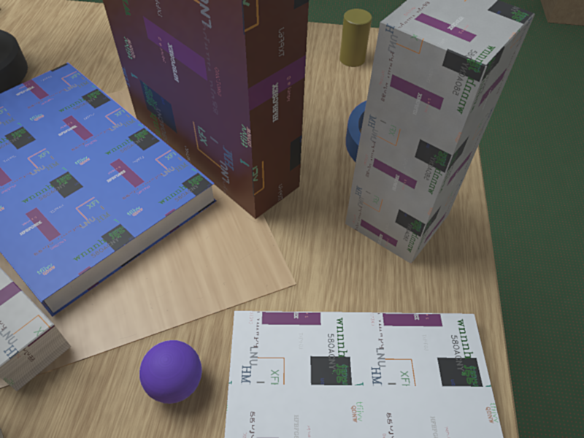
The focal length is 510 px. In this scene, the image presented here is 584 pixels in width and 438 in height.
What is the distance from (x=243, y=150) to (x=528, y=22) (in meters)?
0.217

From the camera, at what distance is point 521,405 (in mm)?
1116

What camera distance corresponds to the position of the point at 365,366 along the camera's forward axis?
0.372 metres

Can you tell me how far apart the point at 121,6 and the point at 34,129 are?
16.1 cm

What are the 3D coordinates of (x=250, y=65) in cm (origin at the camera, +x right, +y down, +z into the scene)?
(-2.8, -10.1, 33.8)

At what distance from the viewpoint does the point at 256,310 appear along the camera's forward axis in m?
0.414

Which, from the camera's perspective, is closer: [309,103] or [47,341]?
[47,341]

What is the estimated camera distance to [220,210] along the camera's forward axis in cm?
47.4

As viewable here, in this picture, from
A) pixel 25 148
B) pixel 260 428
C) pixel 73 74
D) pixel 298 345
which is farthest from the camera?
pixel 73 74

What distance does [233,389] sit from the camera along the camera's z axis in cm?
36.0

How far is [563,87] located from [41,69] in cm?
175.0

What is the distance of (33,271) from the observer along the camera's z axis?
0.401 meters

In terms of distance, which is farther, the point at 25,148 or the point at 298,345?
the point at 25,148

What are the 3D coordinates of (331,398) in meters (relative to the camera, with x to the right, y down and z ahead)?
(0.027, 0.125, 0.357)

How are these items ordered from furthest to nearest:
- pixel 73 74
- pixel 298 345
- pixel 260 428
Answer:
pixel 73 74, pixel 298 345, pixel 260 428

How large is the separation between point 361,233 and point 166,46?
0.227 metres

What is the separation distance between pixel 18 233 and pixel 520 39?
404 mm

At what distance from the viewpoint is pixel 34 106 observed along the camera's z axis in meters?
0.518

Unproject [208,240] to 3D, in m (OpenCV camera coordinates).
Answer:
(-0.074, 0.019, 0.453)

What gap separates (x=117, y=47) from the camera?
1.554 feet

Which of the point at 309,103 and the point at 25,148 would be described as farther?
the point at 309,103

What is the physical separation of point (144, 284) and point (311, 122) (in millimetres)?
249

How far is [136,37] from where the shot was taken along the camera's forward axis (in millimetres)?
434
